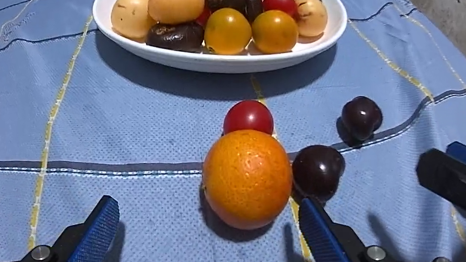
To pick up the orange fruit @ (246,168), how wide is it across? around 4.0cm
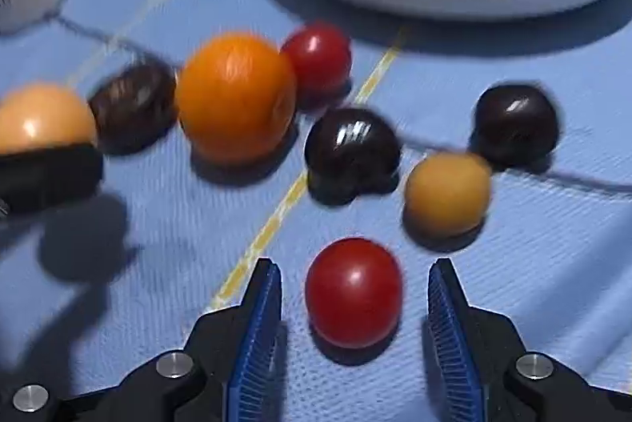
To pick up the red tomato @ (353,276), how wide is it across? around 2.4cm
